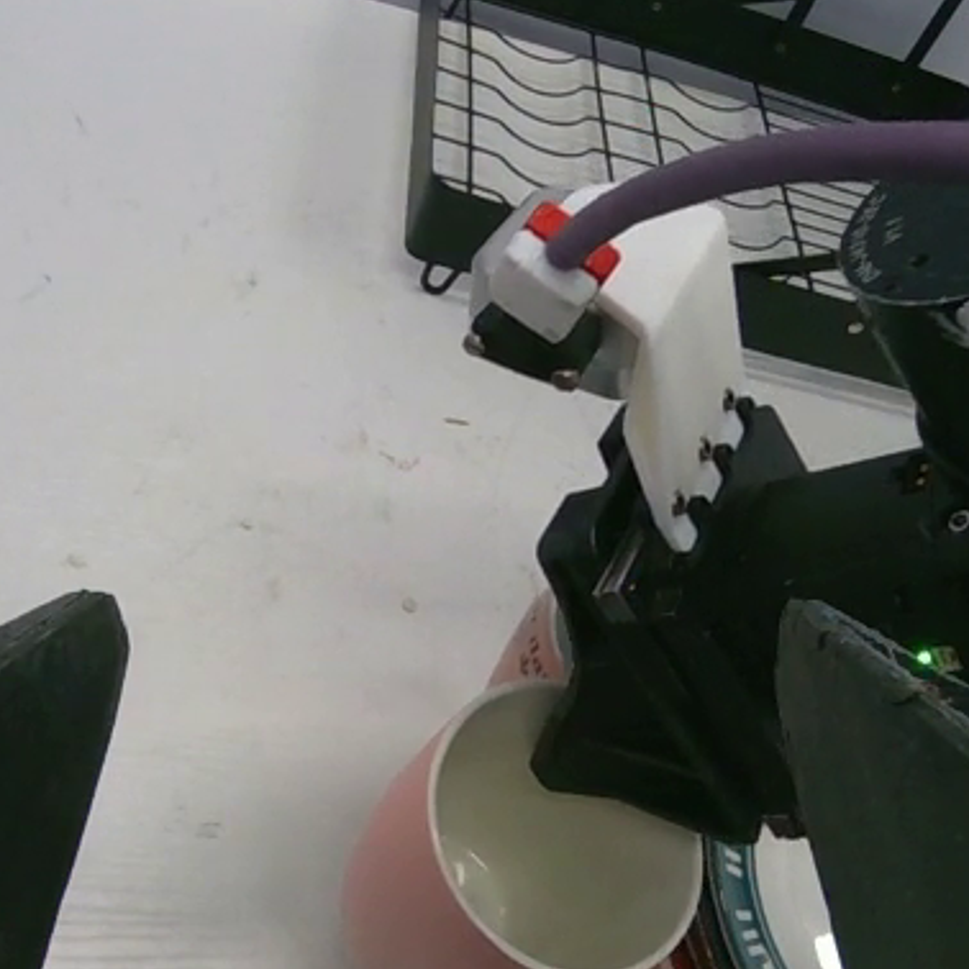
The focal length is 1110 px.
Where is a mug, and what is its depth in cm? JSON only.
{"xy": [519, 888], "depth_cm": 32.6}
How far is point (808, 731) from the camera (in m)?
0.13
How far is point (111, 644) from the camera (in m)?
0.14
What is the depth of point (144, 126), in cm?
59.5
